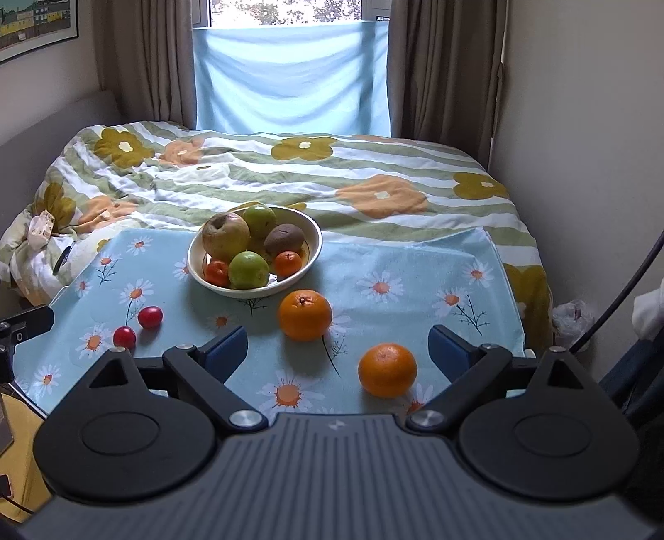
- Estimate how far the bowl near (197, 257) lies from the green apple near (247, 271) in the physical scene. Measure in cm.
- 11.5 centimetres
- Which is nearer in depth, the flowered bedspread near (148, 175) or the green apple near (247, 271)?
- the green apple
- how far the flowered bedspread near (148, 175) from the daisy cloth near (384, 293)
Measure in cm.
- 115.4 centimetres
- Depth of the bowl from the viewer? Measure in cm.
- 43.0 centimetres
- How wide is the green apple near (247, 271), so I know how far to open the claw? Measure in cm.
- 5.2 centimetres
